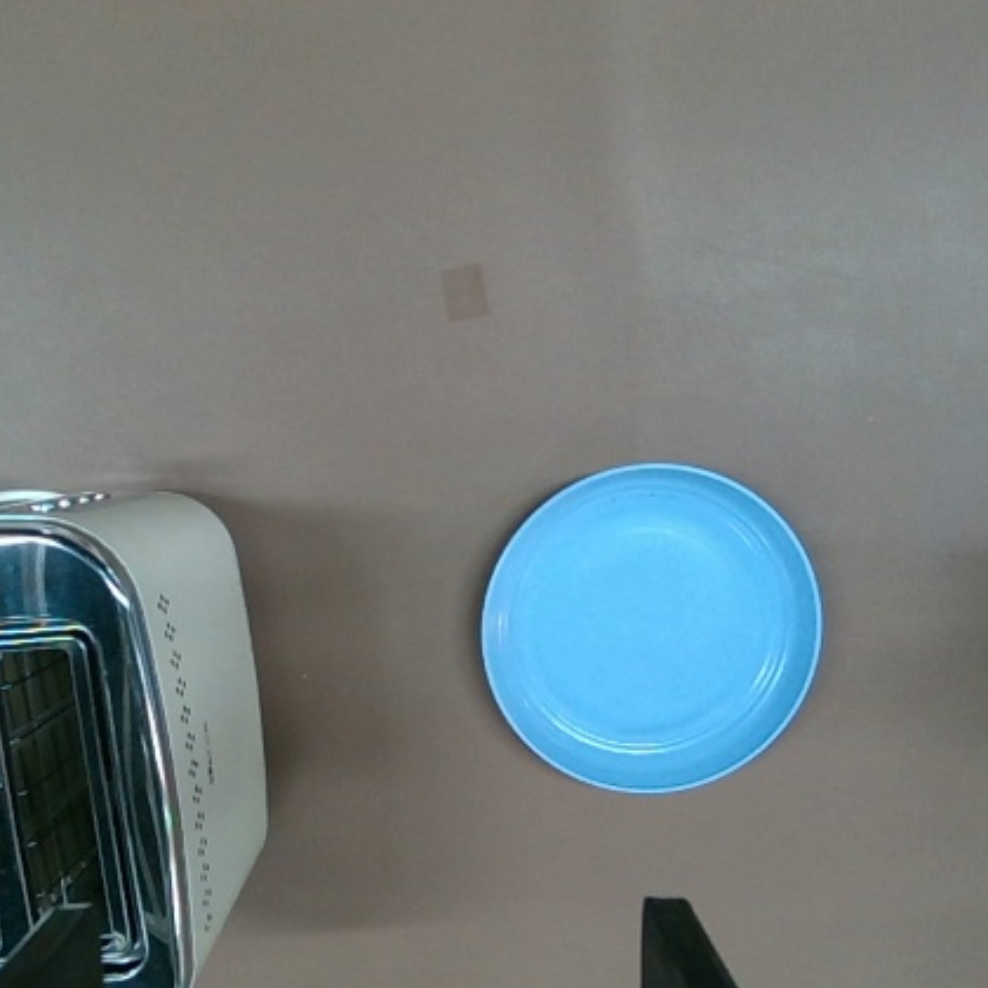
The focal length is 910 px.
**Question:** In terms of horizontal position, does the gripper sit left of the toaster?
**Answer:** No.

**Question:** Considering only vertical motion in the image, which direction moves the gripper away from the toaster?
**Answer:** Down.

